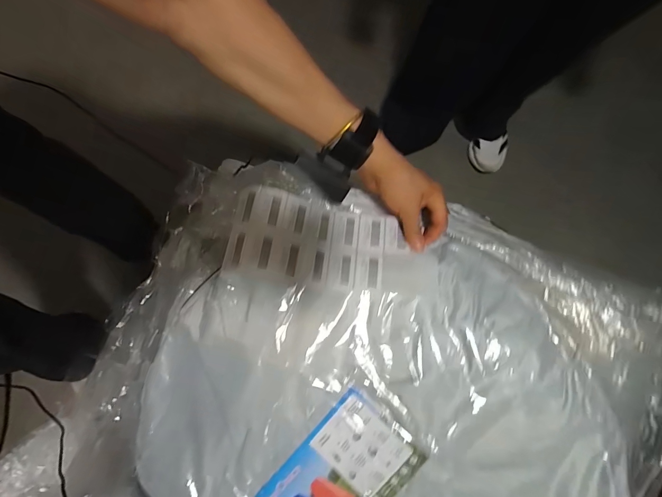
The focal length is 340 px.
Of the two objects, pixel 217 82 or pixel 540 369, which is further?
pixel 217 82

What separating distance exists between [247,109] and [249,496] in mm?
1090

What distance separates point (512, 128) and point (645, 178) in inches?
19.90

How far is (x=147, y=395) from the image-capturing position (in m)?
0.450

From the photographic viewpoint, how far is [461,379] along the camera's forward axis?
0.367 metres

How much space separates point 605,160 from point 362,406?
4.783ft

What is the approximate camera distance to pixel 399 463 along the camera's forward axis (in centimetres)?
37.3

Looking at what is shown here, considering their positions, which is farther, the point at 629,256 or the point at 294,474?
the point at 629,256

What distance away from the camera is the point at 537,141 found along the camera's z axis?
1310 millimetres

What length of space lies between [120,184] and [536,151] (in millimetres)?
1413

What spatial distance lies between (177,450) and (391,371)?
28.3cm

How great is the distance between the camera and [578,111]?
124.5 centimetres

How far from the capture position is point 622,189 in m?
1.267

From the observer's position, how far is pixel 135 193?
740mm

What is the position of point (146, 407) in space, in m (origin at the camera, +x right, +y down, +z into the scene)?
(-0.246, 0.213, 0.452)

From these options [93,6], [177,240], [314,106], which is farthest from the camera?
[93,6]

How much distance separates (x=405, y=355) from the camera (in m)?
0.379

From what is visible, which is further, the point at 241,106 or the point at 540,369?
the point at 241,106

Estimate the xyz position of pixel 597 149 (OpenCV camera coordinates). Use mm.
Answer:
(1019, -377, 1295)

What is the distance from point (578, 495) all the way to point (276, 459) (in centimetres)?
31.8

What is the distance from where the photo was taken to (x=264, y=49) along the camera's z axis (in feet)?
0.929

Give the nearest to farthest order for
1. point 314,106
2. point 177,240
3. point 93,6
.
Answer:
point 314,106
point 177,240
point 93,6

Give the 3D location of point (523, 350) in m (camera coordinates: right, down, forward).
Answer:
(0.208, 0.111, 0.366)
